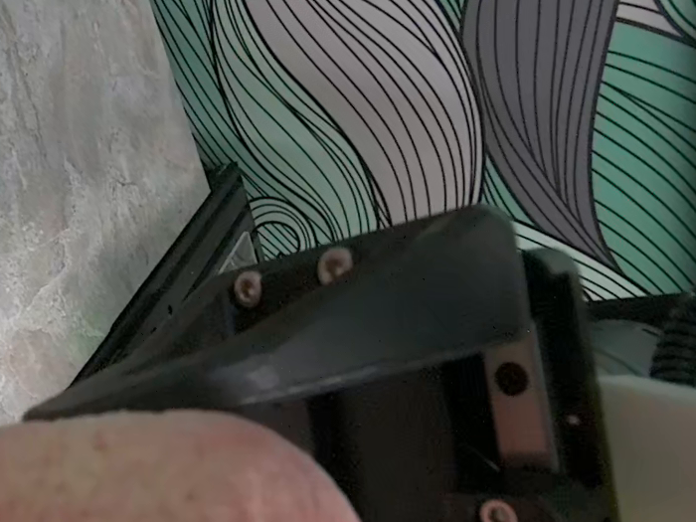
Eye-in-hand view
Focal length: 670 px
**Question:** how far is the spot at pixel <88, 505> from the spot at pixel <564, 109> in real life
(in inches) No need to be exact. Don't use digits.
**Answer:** twenty-five inches

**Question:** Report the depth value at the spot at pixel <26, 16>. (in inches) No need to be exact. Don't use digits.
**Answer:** seventeen inches

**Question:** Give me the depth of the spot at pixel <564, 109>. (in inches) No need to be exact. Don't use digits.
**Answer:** twenty-six inches

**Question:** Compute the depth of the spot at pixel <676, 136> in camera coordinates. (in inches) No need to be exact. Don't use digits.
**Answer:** twenty-six inches

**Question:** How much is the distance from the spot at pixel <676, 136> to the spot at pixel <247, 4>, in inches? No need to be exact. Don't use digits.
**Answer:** fifteen inches

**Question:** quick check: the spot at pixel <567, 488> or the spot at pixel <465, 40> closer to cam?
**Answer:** the spot at pixel <567, 488>

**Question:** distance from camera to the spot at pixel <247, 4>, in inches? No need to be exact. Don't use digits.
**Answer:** twenty-five inches

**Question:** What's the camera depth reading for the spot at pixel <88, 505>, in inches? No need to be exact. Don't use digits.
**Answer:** three inches

